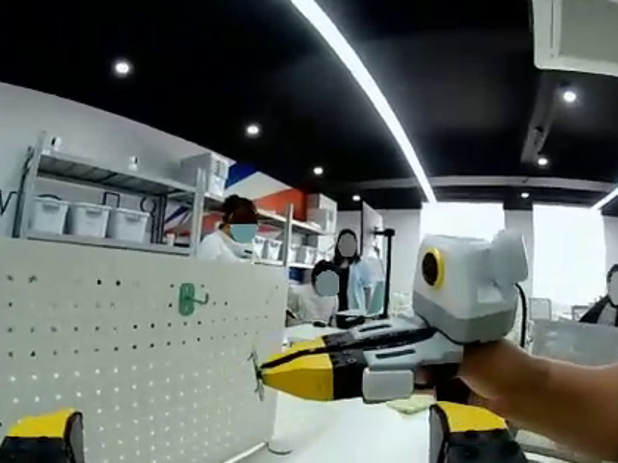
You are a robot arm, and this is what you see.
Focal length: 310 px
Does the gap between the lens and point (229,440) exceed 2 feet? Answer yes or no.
no
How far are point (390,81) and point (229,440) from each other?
10.2 feet
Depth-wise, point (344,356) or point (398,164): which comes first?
point (344,356)
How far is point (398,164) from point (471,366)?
16.3 feet
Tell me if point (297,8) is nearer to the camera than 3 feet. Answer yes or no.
no
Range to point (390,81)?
9.0 feet
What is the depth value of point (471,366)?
0.6 feet
